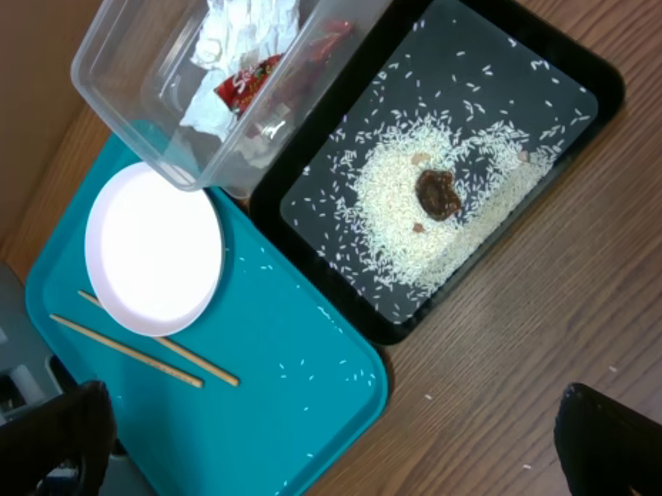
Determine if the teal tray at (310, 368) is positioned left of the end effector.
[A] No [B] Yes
[B]
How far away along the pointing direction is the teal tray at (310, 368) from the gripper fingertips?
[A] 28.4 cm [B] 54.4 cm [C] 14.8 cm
[A]
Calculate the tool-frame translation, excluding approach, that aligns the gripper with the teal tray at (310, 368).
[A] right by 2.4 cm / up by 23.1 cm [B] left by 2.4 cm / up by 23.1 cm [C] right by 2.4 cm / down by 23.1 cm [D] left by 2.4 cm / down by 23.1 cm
[D]
